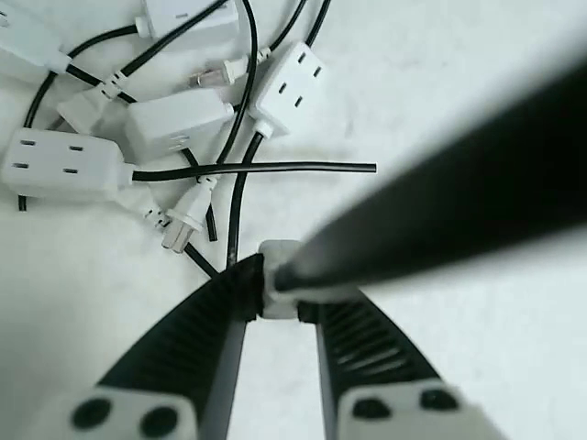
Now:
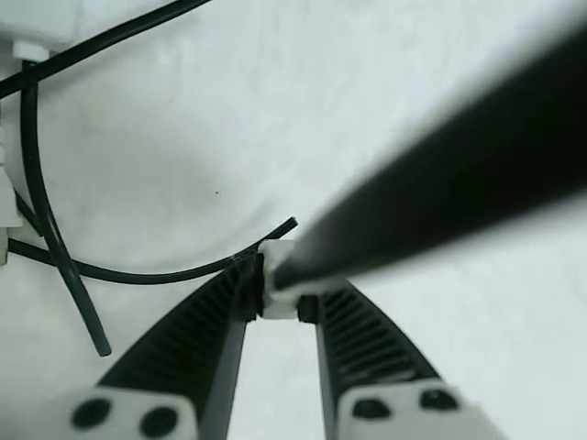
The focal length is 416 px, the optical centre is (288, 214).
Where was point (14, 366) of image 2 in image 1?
[146, 327]
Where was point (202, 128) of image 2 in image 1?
[336, 211]
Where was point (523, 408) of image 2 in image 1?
out of view
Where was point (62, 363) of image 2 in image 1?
hidden
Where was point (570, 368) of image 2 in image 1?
out of view
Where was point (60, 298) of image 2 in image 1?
hidden
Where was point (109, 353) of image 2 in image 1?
hidden
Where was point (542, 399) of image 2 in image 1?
out of view
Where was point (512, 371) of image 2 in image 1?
out of view
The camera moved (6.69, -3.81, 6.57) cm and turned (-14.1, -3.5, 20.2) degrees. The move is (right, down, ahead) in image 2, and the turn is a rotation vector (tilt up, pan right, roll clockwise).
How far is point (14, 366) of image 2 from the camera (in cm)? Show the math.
In image 1: (146, 327)
Lens distortion: small
Corrected for the turn = (146, 327) rotated by (14.1, 3.5, -20.2) degrees = (207, 258)
Shift in x = 207 - 14 = 193 px
Pixels from centre = 207 - 288 = -81 px
Depth = (focal length × move right - pixels from centre × move ahead) / shift = (416 × 6.69 - (-81) × 6.57) / 193 = (2783.04 - (-532.17)) / 193 = 3315.21 / 193 = 17.2 cm
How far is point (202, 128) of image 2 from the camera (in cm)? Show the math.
In image 1: (336, 211)
Lens distortion: small
Corrected for the turn = (336, 211) rotated by (14.1, 3.5, -20.2) degrees = (341, 86)
Shift in x = 341 - 202 = 139 px
Pixels from centre = 341 - 288 = 53 px
Depth = (focal length × move right - pixels from centre × move ahead) / shift = (416 × 6.69 - 53 × 6.57) / 139 = (2783.04 - 348.21) / 139 = 2434.83 / 139 = 17.5 cm
